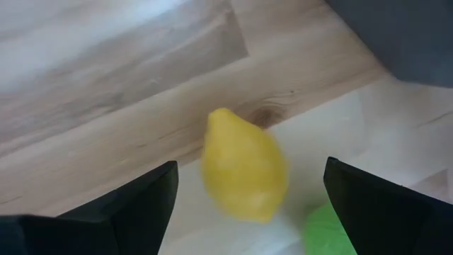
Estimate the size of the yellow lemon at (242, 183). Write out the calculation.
True span ≈ 4.6 cm
Edges: (237, 219), (252, 125)
Apparent span = √((252 - 237)² + (219 - 125)²) = 95 px
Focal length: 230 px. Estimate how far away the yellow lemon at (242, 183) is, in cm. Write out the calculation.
Distance = focal length × true span / apparent span = 230 × 4.6 / 95 = 11.1 cm
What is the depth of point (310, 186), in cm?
15.6
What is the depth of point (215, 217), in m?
0.148
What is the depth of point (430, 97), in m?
0.157
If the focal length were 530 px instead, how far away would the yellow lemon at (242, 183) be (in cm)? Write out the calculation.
Distance = focal length × true span / apparent span = 530 × 4.6 / 95 = 25.7 cm
